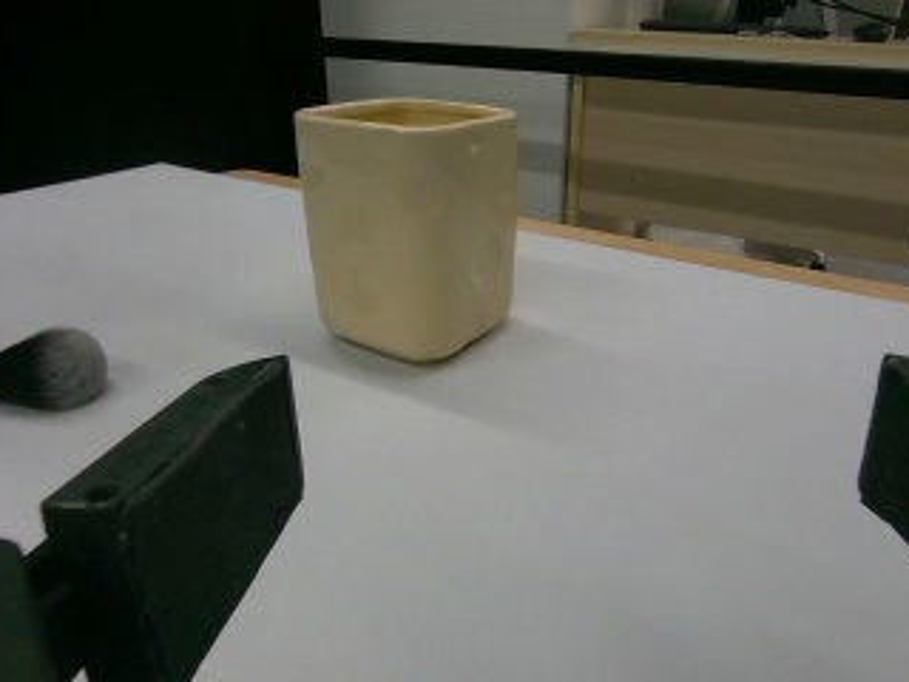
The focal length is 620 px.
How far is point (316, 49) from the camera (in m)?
1.375
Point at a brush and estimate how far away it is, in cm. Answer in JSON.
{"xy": [49, 373], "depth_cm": 24.6}
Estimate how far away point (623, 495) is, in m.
0.218
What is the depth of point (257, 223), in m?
0.484
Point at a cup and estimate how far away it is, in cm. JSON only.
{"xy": [413, 231], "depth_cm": 25.5}
